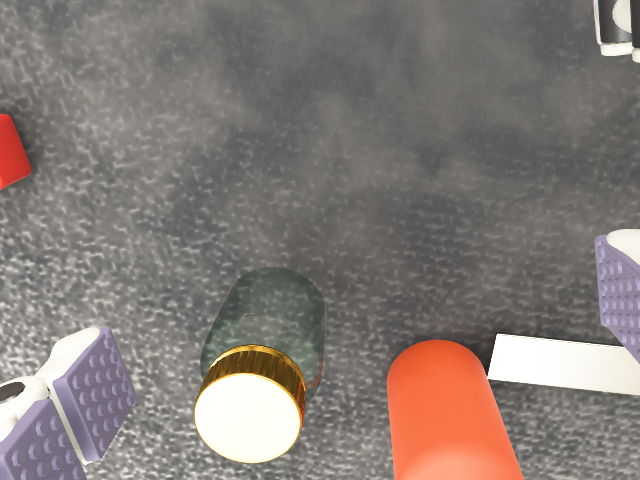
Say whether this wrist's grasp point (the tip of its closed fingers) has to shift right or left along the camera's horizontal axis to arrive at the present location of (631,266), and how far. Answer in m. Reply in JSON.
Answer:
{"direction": "right", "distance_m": 0.054}

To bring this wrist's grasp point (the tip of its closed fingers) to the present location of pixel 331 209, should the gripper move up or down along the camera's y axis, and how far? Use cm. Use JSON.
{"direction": "up", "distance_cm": 3.6}

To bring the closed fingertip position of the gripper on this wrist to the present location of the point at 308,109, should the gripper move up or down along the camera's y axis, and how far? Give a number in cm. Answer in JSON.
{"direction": "up", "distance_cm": 8.4}

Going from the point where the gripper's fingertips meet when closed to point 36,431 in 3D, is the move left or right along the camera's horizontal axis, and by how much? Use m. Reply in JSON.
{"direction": "left", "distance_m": 0.062}

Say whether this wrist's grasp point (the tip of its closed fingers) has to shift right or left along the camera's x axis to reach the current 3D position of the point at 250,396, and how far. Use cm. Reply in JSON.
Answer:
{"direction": "left", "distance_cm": 3.5}

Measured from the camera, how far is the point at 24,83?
11.92 inches

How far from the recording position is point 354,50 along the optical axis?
0.289 m

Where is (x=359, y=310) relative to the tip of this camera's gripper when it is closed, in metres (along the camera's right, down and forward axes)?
(0.015, 0.019, 0.189)

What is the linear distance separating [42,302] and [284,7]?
211 mm

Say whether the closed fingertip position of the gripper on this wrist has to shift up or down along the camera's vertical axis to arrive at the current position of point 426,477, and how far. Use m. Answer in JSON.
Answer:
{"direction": "down", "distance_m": 0.078}

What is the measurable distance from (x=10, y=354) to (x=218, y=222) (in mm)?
155

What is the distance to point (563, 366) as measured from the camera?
0.340 m

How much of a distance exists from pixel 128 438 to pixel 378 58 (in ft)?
0.887

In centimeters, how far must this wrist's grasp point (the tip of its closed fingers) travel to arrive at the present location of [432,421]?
14.7

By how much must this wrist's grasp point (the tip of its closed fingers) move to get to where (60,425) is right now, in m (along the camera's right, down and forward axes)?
(-0.060, 0.018, -0.025)

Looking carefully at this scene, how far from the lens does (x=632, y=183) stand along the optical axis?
11.98 inches

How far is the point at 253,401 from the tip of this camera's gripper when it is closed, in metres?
0.114

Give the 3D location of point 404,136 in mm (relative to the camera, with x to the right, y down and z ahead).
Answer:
(42, -51, 302)

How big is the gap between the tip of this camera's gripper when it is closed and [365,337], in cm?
19.9

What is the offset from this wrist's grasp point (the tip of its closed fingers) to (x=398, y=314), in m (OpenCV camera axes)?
(0.036, 0.021, 0.189)
